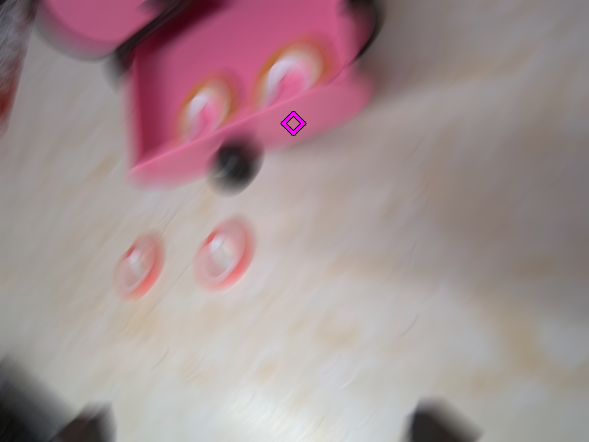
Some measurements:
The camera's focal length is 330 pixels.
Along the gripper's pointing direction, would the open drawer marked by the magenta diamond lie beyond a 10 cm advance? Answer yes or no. yes
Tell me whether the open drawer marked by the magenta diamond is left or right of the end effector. right
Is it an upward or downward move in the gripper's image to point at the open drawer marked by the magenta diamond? up
